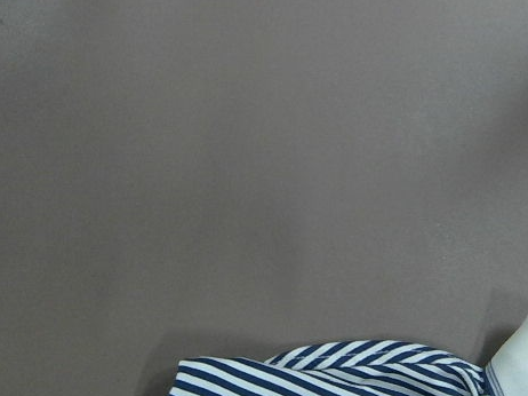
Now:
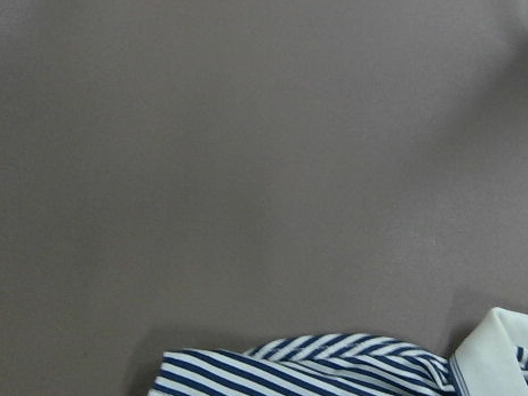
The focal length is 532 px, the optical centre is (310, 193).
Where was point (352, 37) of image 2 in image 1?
[395, 38]
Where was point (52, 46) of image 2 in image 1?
[82, 50]
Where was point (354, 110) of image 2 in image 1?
[399, 117]
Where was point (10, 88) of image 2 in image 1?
[39, 95]
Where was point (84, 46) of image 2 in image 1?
[115, 49]
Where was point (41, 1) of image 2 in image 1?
[71, 2]
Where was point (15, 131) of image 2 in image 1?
[44, 140]
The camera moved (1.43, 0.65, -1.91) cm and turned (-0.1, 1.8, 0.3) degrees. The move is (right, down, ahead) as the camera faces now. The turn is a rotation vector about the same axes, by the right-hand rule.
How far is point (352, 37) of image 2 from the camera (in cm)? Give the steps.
Match in image 1: (395, 38)
Lens distortion: small
Corrected for the turn = (395, 38) rotated by (0.1, -1.8, -0.3) degrees = (377, 37)
Shift in x = 377 − 352 = 25 px
Pixels from centre = 377 − 310 = 67 px
Depth = (focal length × move right − pixels from centre × move ahead) / shift = (532 × 1.43 − 67 × (-1.91)) / 25 = (760.76 − (-127.97)) / 25 = 888.73 / 25 = 35.5 cm
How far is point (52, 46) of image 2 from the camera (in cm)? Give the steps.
Match in image 1: (82, 50)
Lens distortion: small
Corrected for the turn = (82, 50) rotated by (0.1, -1.8, -0.3) degrees = (61, 48)
Shift in x = 61 − 52 = 9 px, too small to triangulate
Depth ≈ 29.3 cm
